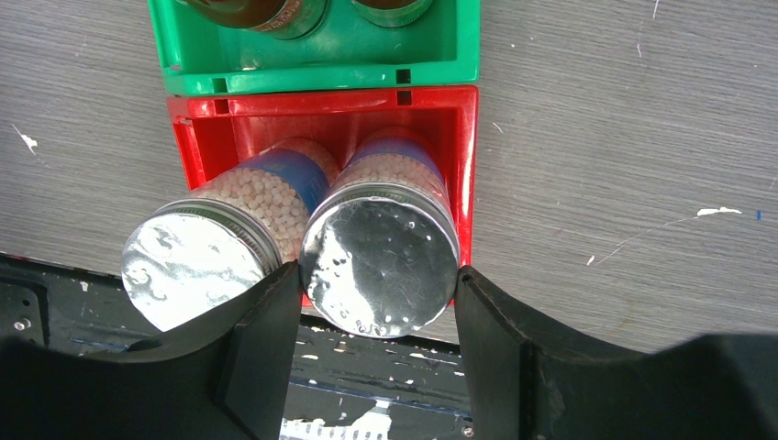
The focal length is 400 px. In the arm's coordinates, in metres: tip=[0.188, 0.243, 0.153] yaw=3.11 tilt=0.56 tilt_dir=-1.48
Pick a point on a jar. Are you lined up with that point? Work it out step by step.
Jar: at (379, 252)
Going straight down, the gripper lands at: (376, 272)
Error right in the image ≈ 0.003 m
Error up in the image ≈ 0.014 m
Image right, in the arm's axes = (cos(yaw), sin(yaw)) = (cos(3.11), sin(3.11)) = (-1.000, 0.032)
Image up, in the arm's axes = (-sin(yaw), cos(yaw)) = (-0.032, -1.000)
Move = error right × image right + error up × image up = 0.003 × (-1.000, 0.032) + 0.014 × (-0.032, -1.000) = (-0.003, -0.014) m
Target = tip + move = (0.188, 0.243) + (-0.003, -0.014) = (0.185, 0.229) m
Length of the move = √((-0.003)² + (-0.014)²) = 0.014 m
Lined up (within 0.02 m)? 0.014 < 0.02, so yes
